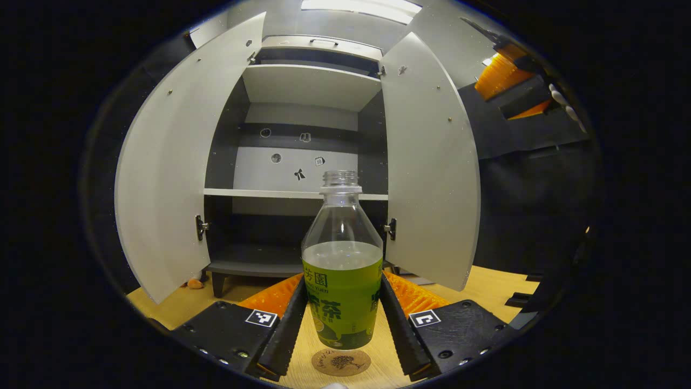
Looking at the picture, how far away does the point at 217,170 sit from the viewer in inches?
14.46

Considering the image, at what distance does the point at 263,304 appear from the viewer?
0.272 feet

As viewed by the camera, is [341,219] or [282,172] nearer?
[341,219]

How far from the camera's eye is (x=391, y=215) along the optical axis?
419 mm

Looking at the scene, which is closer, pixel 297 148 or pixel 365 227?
pixel 365 227

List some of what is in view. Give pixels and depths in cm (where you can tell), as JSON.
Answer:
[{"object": "bottle", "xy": [343, 270], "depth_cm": 9.4}, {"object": "coaster", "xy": [340, 361]}]

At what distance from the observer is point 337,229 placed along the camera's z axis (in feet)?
0.352

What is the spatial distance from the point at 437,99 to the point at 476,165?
6.78 inches

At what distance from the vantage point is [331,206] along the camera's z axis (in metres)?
0.115

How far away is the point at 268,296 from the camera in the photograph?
0.306 feet

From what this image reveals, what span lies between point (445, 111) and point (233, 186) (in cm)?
67.5

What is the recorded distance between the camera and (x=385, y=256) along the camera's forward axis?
428 mm

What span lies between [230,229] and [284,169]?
0.316 metres

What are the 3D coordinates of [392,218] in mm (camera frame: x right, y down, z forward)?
(117, 60, 412)

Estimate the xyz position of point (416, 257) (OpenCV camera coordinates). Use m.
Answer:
(0.148, 0.143, 0.316)

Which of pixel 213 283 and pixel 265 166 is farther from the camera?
pixel 265 166

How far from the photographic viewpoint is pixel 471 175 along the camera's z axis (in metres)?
0.210

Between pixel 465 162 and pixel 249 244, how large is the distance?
2.068ft
